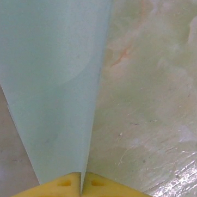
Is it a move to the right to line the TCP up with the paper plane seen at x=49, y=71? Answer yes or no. no
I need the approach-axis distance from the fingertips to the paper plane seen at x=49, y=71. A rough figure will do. 3 centimetres
